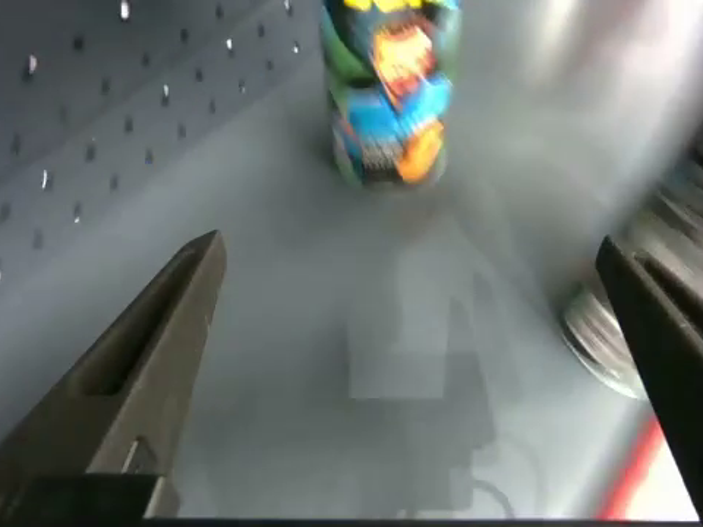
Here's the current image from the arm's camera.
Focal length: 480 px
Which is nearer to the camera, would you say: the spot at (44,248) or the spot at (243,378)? The spot at (243,378)
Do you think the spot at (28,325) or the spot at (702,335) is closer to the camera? The spot at (702,335)
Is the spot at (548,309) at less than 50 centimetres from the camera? Yes
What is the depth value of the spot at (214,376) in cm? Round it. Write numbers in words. Twenty-four centimetres
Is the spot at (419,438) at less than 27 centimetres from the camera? Yes
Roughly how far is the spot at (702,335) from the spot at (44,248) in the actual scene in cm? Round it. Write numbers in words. Thirty-two centimetres
